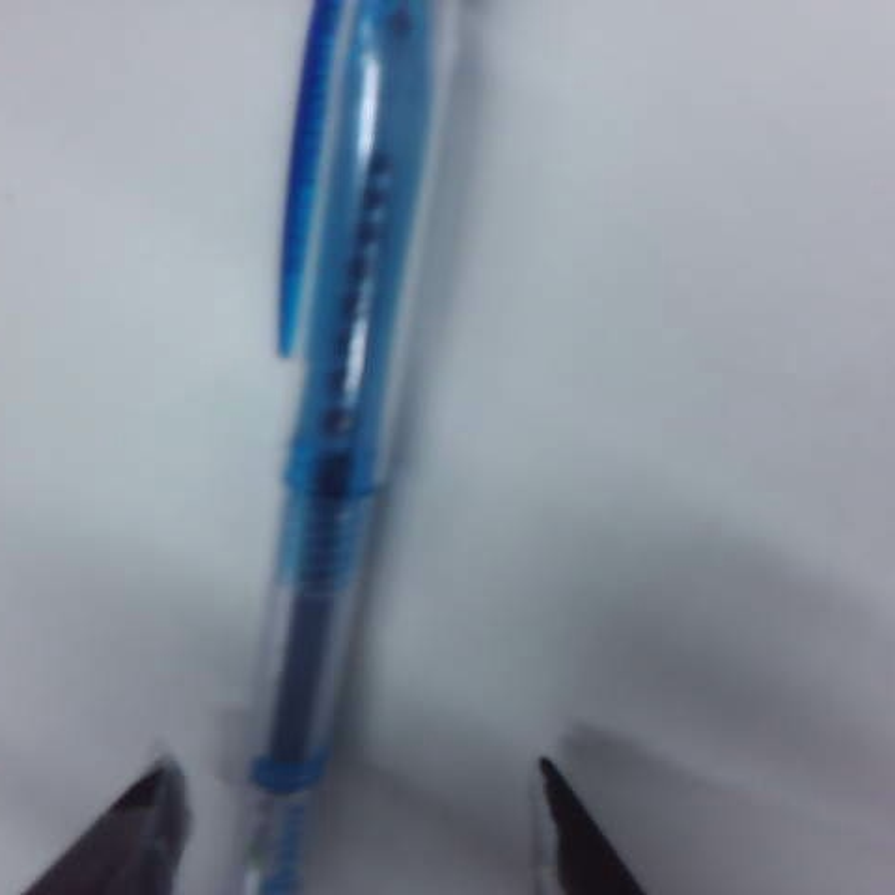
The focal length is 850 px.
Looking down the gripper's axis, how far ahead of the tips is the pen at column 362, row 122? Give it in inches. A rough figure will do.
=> 1in.
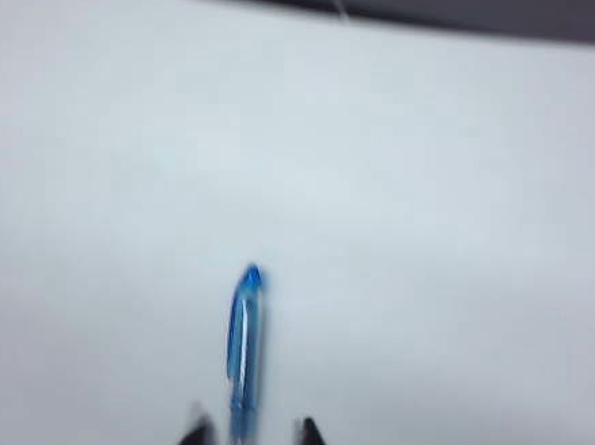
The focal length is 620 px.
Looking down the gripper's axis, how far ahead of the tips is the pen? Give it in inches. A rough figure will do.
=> 6in.
